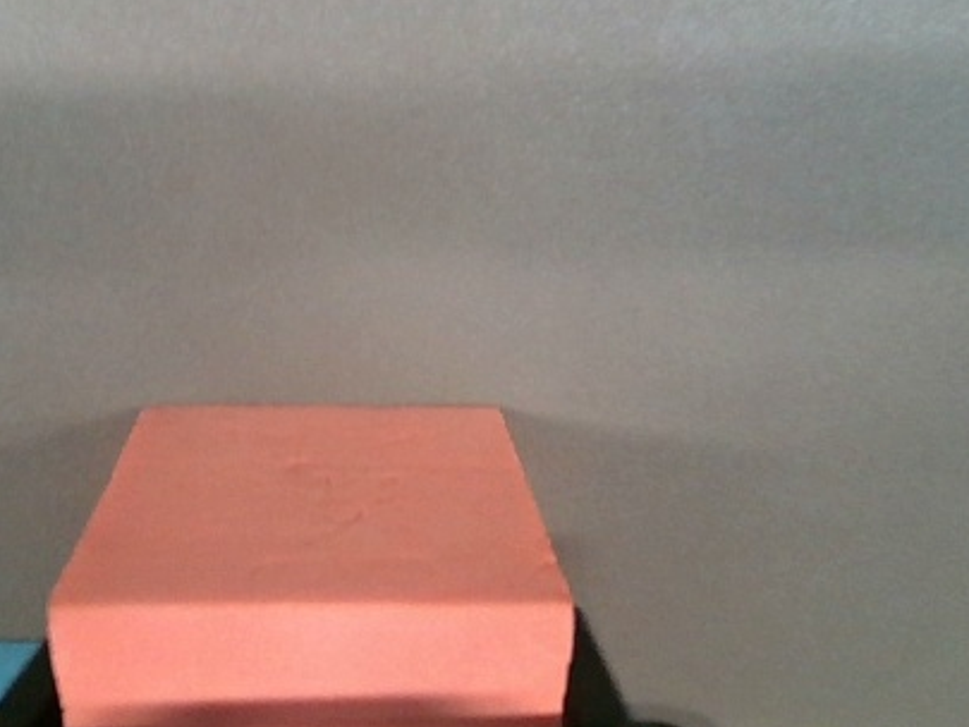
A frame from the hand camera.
Estimate how far from the lens the orange block @ (x=314, y=606) is. No need to be exact. Use a full sentence. Answer: Measured from the camera, the orange block @ (x=314, y=606) is 4 inches away.
Tell me whether the hand should shift up or down, as the wrist camera sees it, to point at the orange block @ (x=314, y=606). Use a full sentence. Answer: To point straight at the orange block @ (x=314, y=606), the robot's hand shifts in its camera picture up.
